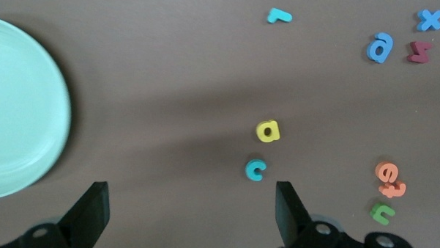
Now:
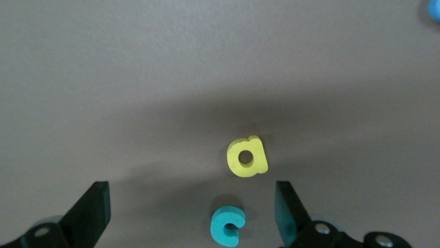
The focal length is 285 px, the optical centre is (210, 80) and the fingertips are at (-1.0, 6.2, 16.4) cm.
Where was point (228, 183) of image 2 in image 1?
[257, 145]
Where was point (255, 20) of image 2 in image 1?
[274, 54]
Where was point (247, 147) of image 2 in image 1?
[268, 125]
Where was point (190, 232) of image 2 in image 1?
[232, 173]
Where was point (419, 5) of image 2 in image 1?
[362, 50]
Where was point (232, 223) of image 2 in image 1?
[258, 168]
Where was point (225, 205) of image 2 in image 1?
[254, 158]
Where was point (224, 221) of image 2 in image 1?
[254, 167]
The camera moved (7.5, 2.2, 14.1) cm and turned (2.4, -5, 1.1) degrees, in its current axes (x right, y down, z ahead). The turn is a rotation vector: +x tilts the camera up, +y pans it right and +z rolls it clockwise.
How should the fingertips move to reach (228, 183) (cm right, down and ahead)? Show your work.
Same point in image 1: (257, 145)
Lens distortion: small
Without the rotation = (257, 145) rotated by (-2.4, 5, -1.1) degrees = (285, 158)
Disparity in x = 285 - 228 = 57 px
Pixels from centre = 285 - 210 = 75 px
Depth = (focal length * move right - pixels from centre * move ahead) / disparity = (285 * 7.5 - 75 * 14.1) / 57 = (2137.5 - 1057.5) / 57 = 1080 / 57 = 18.9 cm
Right of the camera = (x - centre x) * depth / focal length = (228 - 210) * 18.9 / 285 = 1.2 cm
Down from the camera = (y - centre y) * depth / focal length = (183 - 80) * 18.9 / 285 = 6.8 cm
Offset = (right, down, depth) - fingertips = (1.2, 6.8, 18.9) - (-1.0, 6.2, 16.4) = (2.2, 0.6, 2.5) cm
Between the fingers? no
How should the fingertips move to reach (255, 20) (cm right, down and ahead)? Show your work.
Same point in image 1: (274, 54)
Lens distortion: small
Without the rotation = (274, 54) rotated by (-2.4, 5, -1.1) degrees = (300, 64)
Disparity in x = 300 - 255 = 45 px
Pixels from centre = 300 - 210 = 90 px
Depth = (focal length * move right - pixels from centre * move ahead) / disparity = (285 * 7.5 - 90 * 14.1) / 45 = (2137.5 - 1269) / 45 = 868.5 / 45 = 19.3 cm
Right of the camera = (x - centre x) * depth / focal length = (255 - 210) * 19.3 / 285 = 3.0 cm
Down from the camera = (y - centre y) * depth / focal length = (20 - 80) * 19.3 / 285 = -4.1 cm
Offset = (right, down, depth) - fingertips = (3.0, -4.1, 19.3) - (-1.0, 6.2, 16.4) = (4.0, -10.3, 2.9) cm
Between the fingers? no
